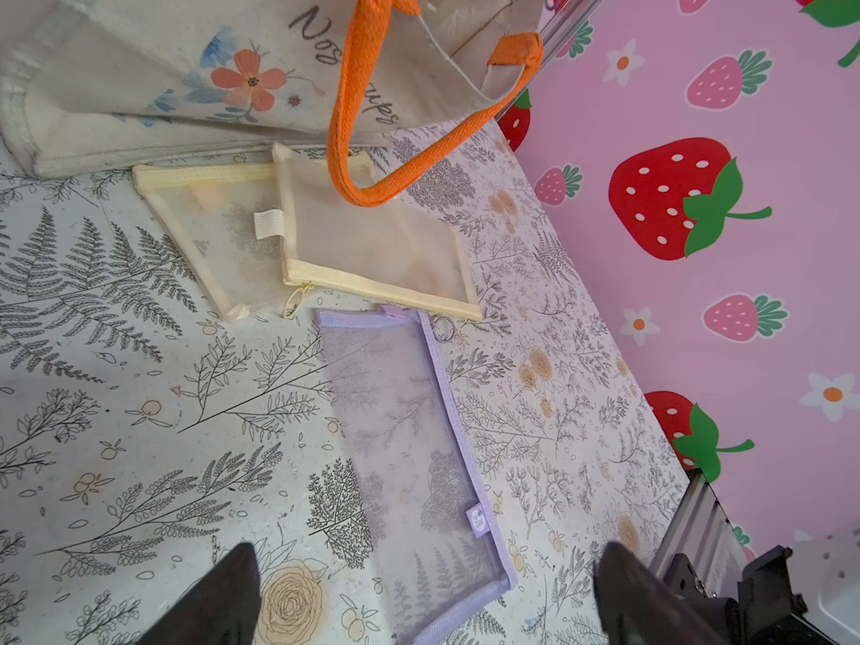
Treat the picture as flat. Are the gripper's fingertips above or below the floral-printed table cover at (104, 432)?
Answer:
In the picture, the gripper's fingertips are below the floral-printed table cover at (104, 432).
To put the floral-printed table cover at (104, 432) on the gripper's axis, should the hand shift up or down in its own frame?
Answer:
Shift down.
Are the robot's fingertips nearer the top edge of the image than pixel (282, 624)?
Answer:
Yes.
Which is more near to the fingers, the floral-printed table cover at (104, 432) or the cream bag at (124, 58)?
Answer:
The floral-printed table cover sits closer.
